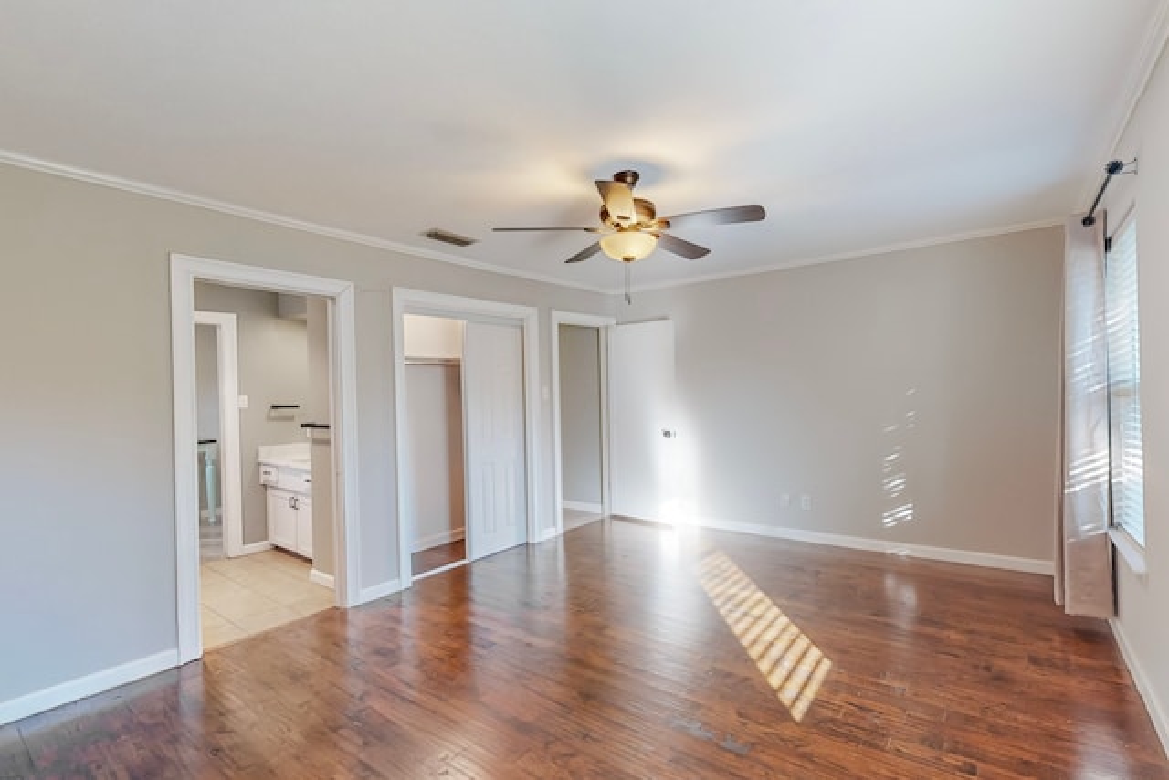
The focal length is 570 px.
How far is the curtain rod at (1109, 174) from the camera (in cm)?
233.4
